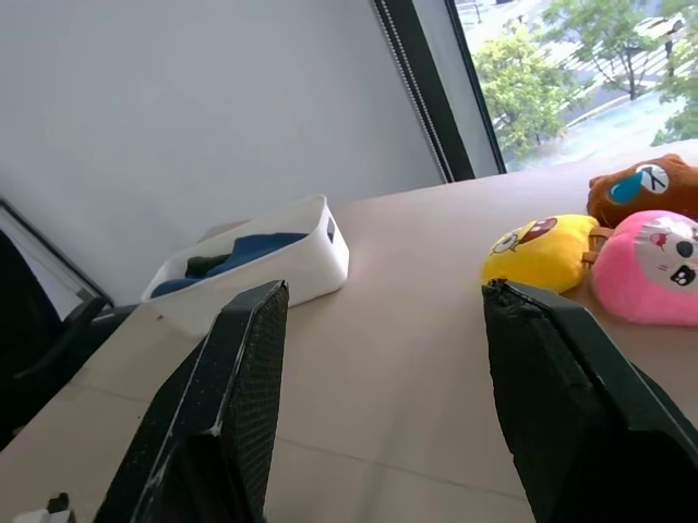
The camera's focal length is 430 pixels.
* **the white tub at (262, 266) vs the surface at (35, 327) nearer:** the white tub at (262, 266)
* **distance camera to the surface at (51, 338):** 97.6 centimetres
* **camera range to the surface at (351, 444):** 32.1 centimetres
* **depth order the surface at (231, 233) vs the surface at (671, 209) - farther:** the surface at (231, 233)
